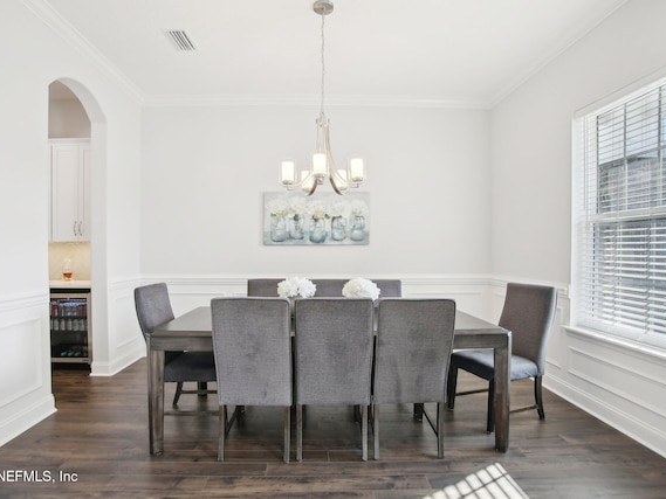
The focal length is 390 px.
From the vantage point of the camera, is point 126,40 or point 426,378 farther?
point 126,40

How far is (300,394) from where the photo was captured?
2.19m

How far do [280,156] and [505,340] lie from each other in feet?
10.2

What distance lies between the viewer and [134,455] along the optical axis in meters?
2.26

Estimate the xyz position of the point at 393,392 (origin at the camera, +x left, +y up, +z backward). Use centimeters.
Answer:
(-34, -80, -221)

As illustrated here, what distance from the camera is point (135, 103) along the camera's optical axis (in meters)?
4.21

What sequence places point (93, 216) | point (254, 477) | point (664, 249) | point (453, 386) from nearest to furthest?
point (254, 477), point (664, 249), point (453, 386), point (93, 216)

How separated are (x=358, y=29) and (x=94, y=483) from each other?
3.38 m

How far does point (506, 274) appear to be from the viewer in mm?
4205

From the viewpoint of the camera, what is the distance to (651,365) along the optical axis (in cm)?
242

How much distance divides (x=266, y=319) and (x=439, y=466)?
4.15ft

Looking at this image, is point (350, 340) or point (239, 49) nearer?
point (350, 340)

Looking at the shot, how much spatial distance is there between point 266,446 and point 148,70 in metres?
3.48

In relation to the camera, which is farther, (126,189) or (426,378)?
(126,189)

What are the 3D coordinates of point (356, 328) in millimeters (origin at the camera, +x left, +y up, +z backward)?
(-124, -426, -2107)

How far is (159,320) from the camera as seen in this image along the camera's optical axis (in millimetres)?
2756

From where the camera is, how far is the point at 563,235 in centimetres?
326

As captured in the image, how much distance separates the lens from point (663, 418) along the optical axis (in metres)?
2.35

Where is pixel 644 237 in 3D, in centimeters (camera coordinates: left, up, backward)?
(-202, 8, -261)

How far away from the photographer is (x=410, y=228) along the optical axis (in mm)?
4505

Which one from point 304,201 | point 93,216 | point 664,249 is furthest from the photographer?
point 304,201

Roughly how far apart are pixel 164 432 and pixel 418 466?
5.28 ft

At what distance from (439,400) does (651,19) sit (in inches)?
104
